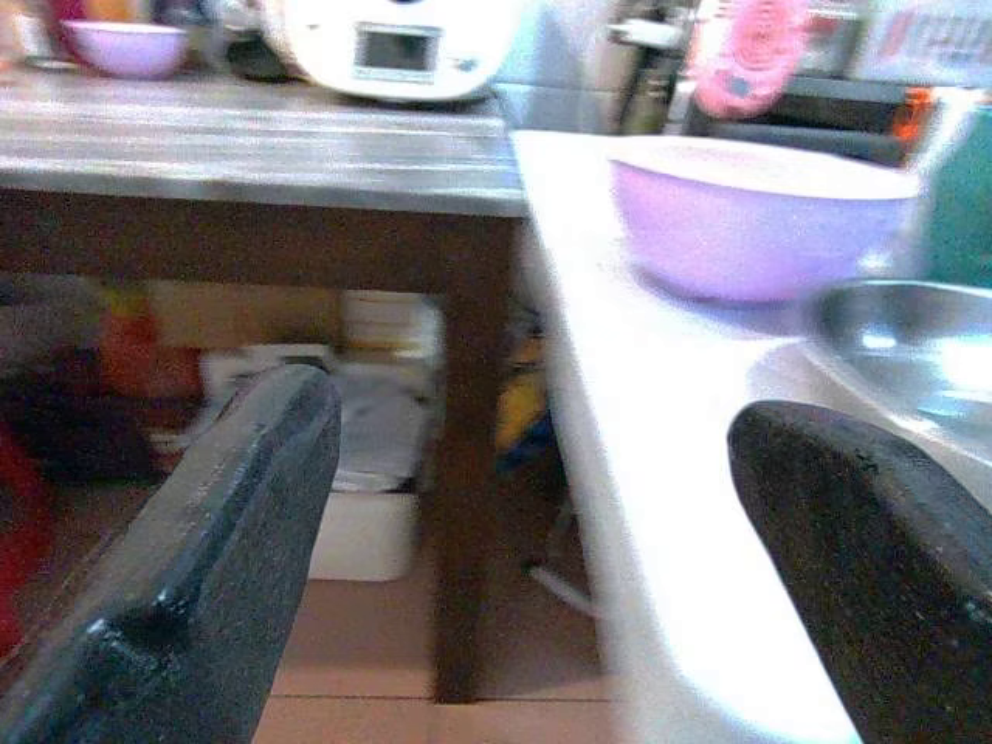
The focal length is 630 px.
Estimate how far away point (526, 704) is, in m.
0.87
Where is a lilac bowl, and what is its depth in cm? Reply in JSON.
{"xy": [732, 220], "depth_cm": 26.0}
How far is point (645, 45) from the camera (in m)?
0.83
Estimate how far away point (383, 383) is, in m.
1.04
